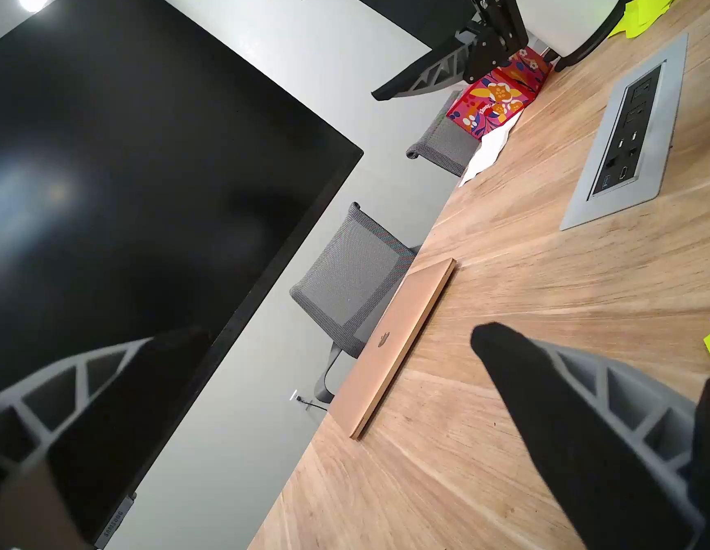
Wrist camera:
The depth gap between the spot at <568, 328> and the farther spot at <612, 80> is 17.2 centimetres.
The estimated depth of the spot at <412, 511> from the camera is 35.0 centimetres.
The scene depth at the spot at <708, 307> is 20.4 centimetres.
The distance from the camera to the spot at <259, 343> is 251.8 centimetres.
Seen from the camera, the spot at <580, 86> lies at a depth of 58.6 centimetres.
